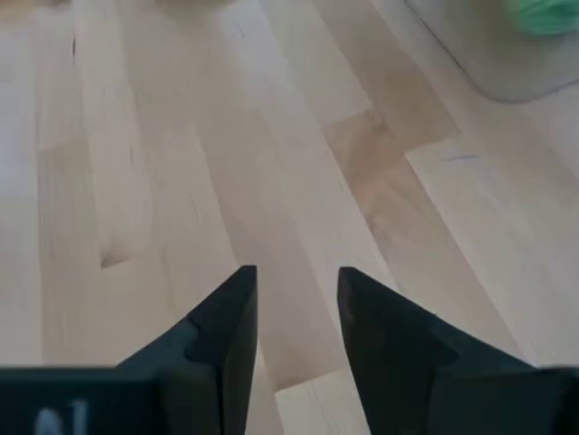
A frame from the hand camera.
the spot at pixel (334, 173) camera distance:
29.3 cm
distance camera to the spot at pixel (467, 21):
34.2 cm
depth at the spot at pixel (179, 284):
26.8 cm
